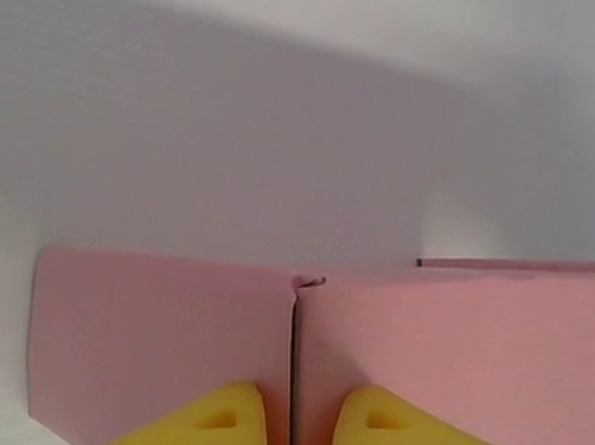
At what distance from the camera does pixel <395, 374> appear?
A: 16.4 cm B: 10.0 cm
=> B
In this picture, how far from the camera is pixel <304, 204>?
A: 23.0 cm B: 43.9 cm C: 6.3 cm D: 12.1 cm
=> A
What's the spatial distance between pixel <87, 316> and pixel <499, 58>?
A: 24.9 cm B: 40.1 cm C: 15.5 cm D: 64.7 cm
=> A
